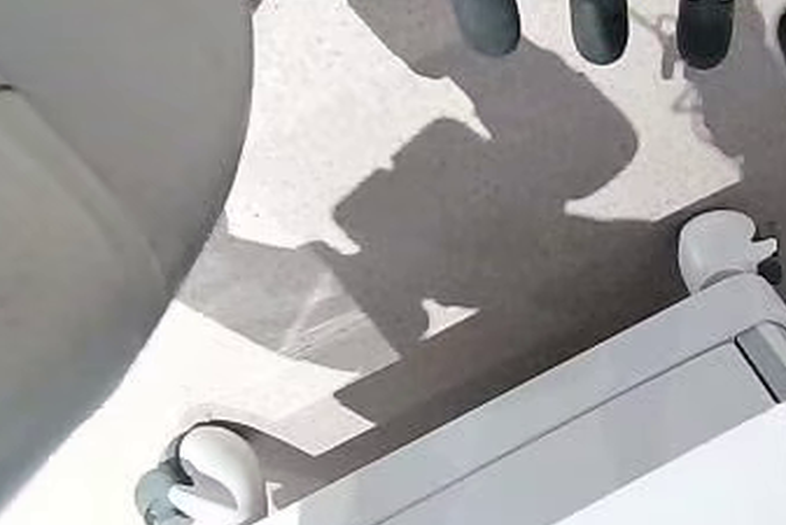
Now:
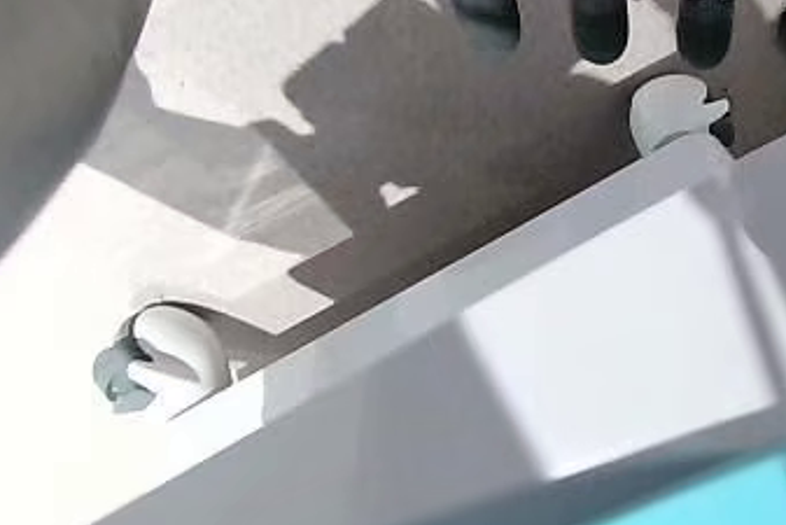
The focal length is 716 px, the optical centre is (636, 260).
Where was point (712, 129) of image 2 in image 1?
[760, 269]
